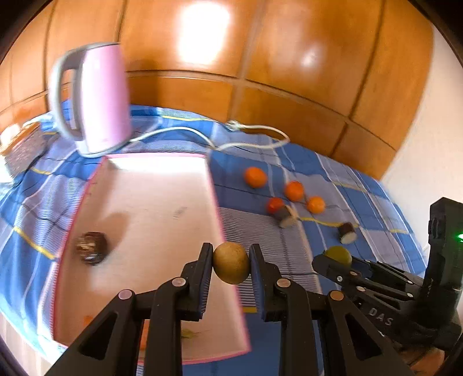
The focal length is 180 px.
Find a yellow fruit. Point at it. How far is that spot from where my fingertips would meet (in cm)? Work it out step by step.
Where the fingertips would meet: pixel (229, 248), depth ≈ 13.1 cm
Yellow fruit: pixel (230, 260), depth ≈ 10.8 cm
Forward = object depth - fingertip depth = 10.8 - 13.1 = -2.3 cm
Right of the fingertips ≈ 0.1 cm
Down from the fingertips ≈ 0.2 cm
Distance = √(forward² + right² + down²) = √((-2.3)² + 0.1² + 0.2²) = 2.3 cm
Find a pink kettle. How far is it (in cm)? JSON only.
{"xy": [100, 127], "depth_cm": 25.9}
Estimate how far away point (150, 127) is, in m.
0.418
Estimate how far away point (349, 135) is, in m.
0.504
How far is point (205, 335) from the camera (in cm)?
13.6
